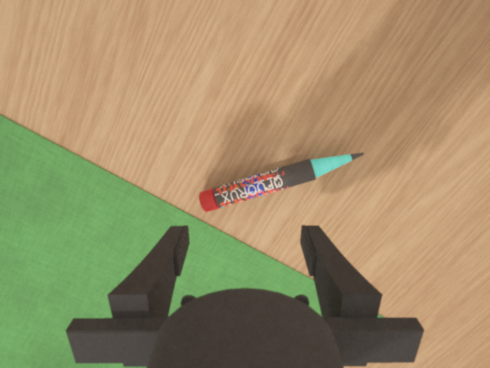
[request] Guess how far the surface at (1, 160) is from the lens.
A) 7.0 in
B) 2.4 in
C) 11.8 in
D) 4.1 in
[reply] A
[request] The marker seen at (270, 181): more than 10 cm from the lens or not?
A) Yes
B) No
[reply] A
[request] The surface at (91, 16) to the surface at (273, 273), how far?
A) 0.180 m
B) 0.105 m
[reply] A
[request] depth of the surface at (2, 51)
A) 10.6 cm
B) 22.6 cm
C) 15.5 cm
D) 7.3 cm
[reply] C
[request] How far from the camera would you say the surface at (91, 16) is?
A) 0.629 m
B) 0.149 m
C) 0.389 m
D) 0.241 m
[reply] B
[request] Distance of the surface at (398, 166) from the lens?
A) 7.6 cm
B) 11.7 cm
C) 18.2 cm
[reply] C
